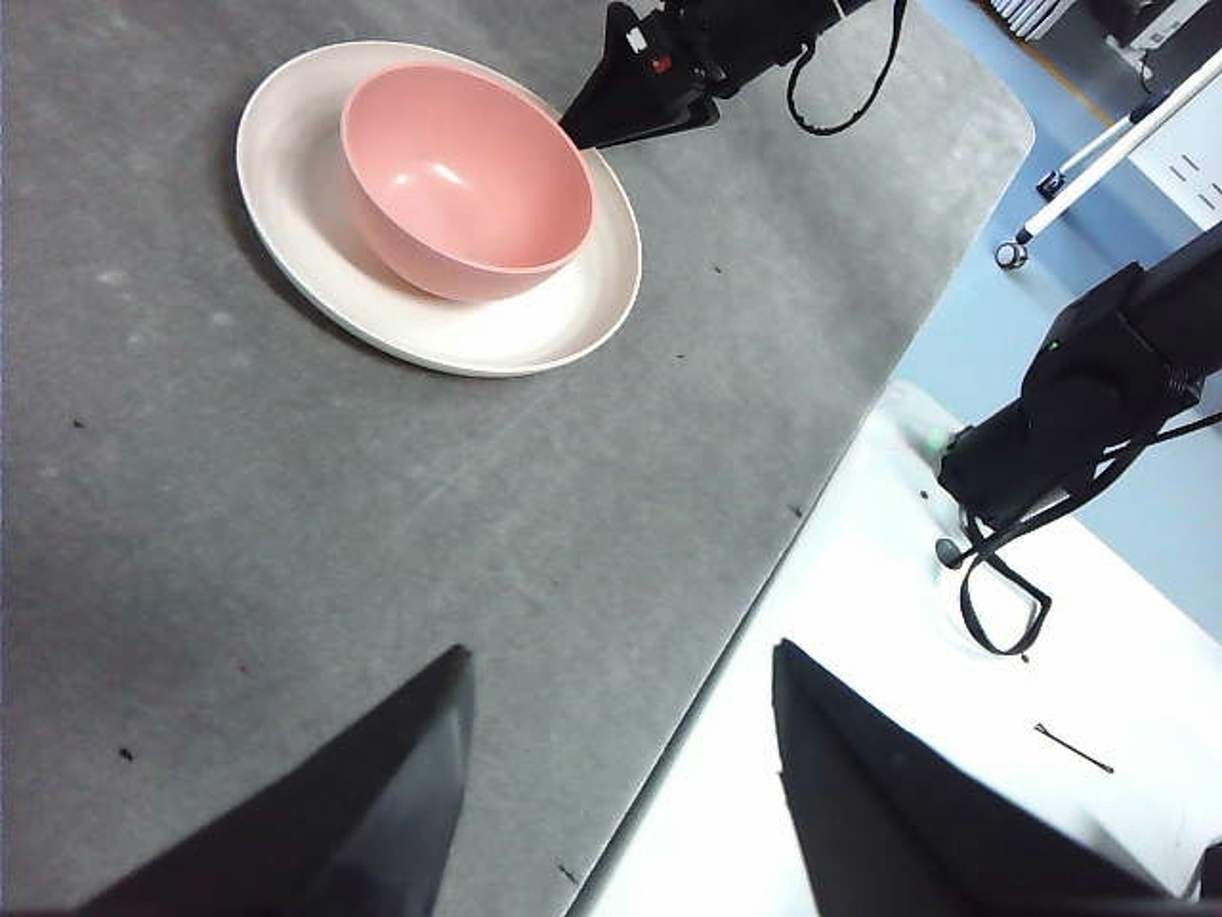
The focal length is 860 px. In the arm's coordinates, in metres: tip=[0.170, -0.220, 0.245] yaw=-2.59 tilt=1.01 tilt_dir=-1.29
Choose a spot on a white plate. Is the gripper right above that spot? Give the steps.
White plate: at (541, 329)
Where the gripper would land: (370, 897)
Offset right in the image ≈ 0.041 m
Offset up in the image ≈ 0.259 m
Image right, in the arm's axes = (cos(yaw), sin(yaw)) = (cos(-2.59), sin(-2.59)) = (-0.852, -0.524)
Image up, in the arm's axes = (-sin(yaw), cos(yaw)) = (0.524, -0.852)
Move = offset right * image right + offset up * image up = 0.041 * (-0.852, -0.524) + 0.259 * (0.524, -0.852) = (0.101, -0.242) m
Target = tip + move = (0.170, -0.220) + (0.101, -0.242) = (0.271, -0.462) m
Distance to move = sqrt(0.101^2 + (-0.242)^2) = 0.262 m
Lined up (within 0.02 m)? 0.262 >= 0.02, so no
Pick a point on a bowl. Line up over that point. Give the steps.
Bowl: at (472, 191)
Where the gripper would land: (370, 897)
Offset right in the image ≈ -0.006 m, ignoring height (the point only appears right of the landing spot because of the viewpoint)
Offset up in the image ≈ 0.329 m
Image right, in the arm's axes = (cos(yaw), sin(yaw)) = (cos(-2.59), sin(-2.59)) = (-0.852, -0.524)
Image up, in the arm's axes = (-sin(yaw), cos(yaw)) = (0.524, -0.852)
Move = offset right * image right + offset up * image up = -0.006 * (-0.852, -0.524) + 0.329 * (0.524, -0.852) = (0.178, -0.277) m
Target = tip + move = (0.170, -0.220) + (0.178, -0.277) = (0.348, -0.497) m
Distance to move = sqrt(0.178^2 + (-0.277)^2) = 0.329 m
Already lined up (within 0.02 m)? 0.329 >= 0.02, so no
